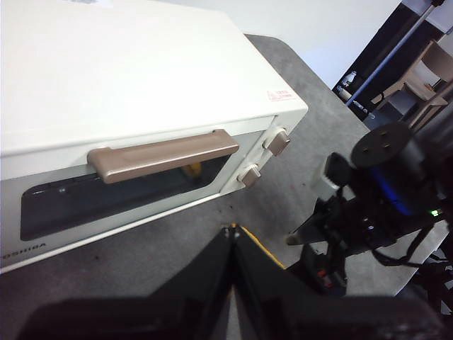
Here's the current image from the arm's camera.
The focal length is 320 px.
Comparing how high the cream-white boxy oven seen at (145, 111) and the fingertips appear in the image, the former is higher.
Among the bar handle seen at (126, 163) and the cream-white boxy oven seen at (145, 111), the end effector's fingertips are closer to the bar handle.
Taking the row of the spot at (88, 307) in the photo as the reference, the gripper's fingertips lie above it.
